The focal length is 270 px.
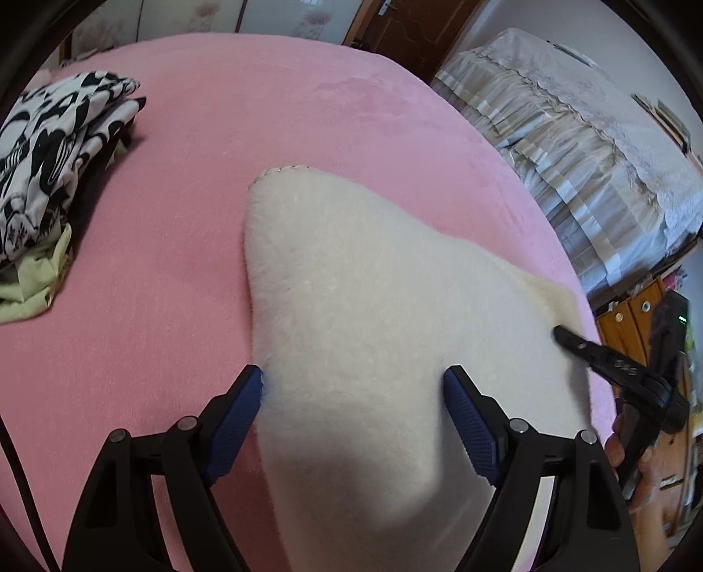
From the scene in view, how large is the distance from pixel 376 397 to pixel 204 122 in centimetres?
35.0

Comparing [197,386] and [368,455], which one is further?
[197,386]

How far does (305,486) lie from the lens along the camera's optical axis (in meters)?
0.09

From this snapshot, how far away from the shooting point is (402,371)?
11.8cm

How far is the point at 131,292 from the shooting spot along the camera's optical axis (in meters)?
0.14

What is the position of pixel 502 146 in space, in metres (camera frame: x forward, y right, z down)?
(0.851, 0.631, -0.626)

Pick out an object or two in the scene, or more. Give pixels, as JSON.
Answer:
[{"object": "fleece garment", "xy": [373, 317]}]

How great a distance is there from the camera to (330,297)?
0.419 feet

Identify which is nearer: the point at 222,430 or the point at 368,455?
the point at 222,430

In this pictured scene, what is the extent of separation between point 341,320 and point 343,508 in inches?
3.31

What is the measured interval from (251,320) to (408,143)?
0.35 m

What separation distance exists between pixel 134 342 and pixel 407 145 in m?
0.40

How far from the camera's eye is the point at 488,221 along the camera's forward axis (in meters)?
0.32

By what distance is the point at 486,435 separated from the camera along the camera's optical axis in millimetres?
71

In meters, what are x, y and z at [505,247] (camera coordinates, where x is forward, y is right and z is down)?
(0.302, 0.202, -0.065)

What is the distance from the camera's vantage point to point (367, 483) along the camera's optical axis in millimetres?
90

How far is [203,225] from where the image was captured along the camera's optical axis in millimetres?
180

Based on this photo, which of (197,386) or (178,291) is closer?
(197,386)
